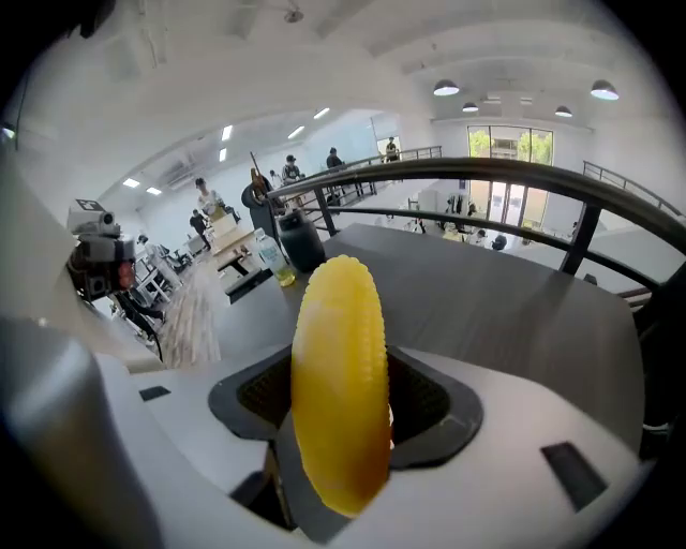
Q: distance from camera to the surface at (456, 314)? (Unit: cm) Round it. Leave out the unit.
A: 32
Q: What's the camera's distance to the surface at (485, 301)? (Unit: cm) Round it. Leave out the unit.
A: 31
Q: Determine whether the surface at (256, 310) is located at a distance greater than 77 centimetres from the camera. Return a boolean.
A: False
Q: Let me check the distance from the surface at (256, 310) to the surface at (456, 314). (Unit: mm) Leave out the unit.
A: 590
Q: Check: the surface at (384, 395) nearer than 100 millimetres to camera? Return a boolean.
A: True
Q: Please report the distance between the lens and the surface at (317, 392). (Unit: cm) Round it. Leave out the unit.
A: 7
